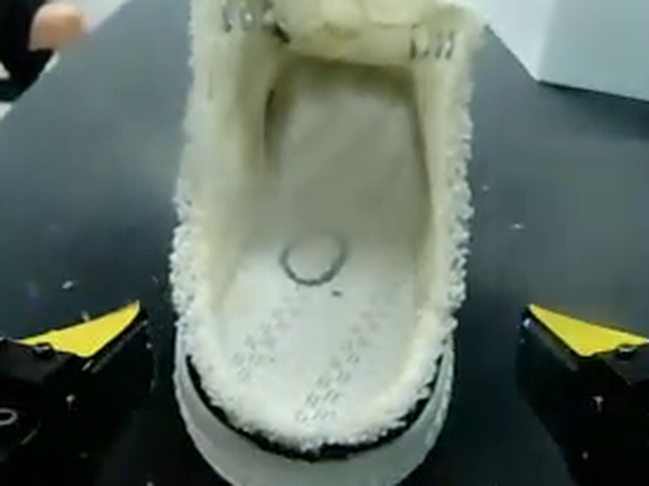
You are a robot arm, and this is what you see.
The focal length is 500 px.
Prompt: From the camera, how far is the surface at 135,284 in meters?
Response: 0.175

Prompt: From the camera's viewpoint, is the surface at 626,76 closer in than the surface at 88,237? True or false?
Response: false

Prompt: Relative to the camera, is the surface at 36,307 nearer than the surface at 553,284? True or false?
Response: true

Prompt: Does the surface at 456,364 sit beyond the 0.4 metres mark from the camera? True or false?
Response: false

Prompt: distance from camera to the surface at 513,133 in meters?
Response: 0.291

